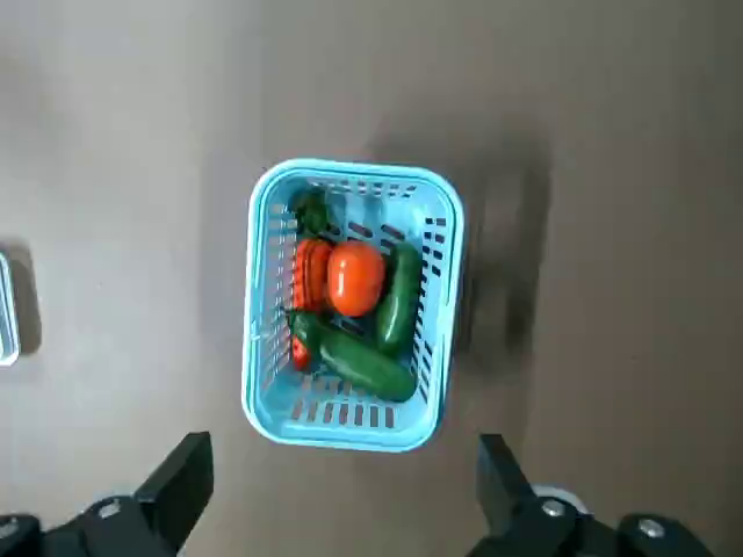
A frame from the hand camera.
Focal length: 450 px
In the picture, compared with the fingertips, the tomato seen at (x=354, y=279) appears higher.
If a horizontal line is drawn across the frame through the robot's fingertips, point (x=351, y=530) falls below it.
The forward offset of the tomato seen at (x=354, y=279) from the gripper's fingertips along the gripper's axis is 35.0 cm.
